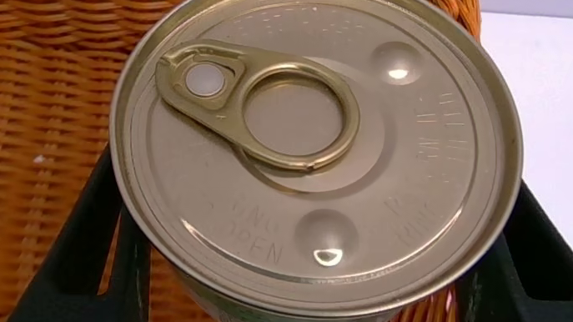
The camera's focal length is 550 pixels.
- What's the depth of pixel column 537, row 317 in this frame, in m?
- The camera is 0.088 metres from pixel column 537, row 317.
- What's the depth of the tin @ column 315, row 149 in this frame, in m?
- The camera is 0.099 metres from the tin @ column 315, row 149.
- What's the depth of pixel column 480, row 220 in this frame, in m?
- The camera is 0.096 metres from pixel column 480, row 220.
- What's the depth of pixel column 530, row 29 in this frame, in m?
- The camera is 0.315 metres from pixel column 530, row 29.
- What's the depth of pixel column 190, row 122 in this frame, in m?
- The camera is 0.101 metres from pixel column 190, row 122.
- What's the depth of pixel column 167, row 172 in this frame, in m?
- The camera is 0.097 metres from pixel column 167, row 172.
